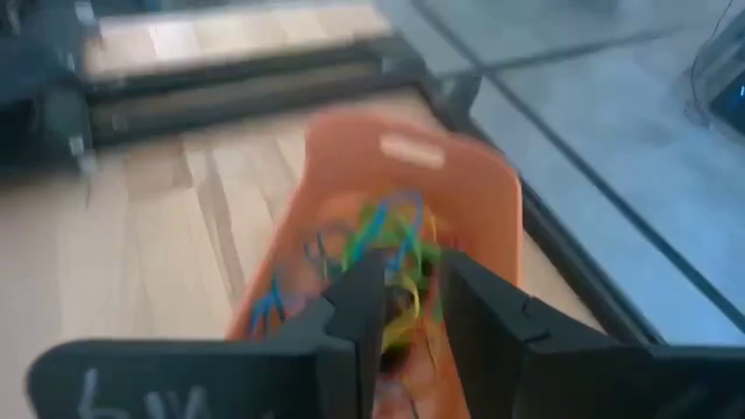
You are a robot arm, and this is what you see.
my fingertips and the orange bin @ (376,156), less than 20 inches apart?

yes

